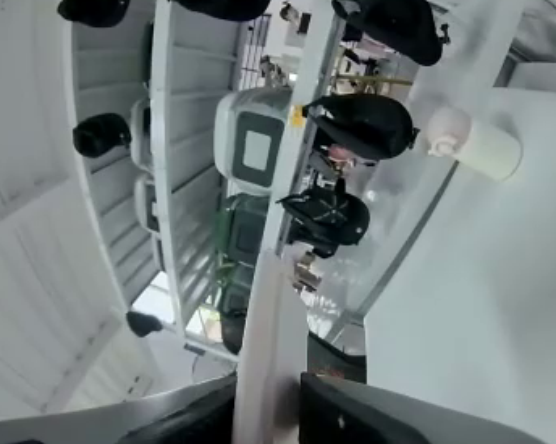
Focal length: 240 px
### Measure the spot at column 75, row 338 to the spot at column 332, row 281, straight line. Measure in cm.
279.3

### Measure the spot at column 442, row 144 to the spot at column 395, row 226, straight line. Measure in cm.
46.3

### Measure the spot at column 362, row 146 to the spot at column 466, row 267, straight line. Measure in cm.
33.9

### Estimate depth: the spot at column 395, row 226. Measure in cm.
71.6

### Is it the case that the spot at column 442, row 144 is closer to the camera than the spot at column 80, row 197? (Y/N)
Y

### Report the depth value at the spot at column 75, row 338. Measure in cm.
203.4

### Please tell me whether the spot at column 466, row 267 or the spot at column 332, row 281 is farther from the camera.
spot at column 332, row 281

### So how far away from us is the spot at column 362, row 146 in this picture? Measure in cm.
54.3

